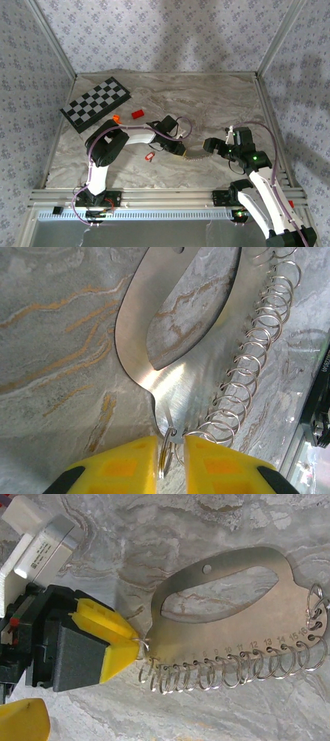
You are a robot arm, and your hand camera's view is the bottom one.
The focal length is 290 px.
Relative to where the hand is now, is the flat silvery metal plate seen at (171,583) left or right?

Left.

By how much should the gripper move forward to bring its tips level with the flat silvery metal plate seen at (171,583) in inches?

About 6.3 in.

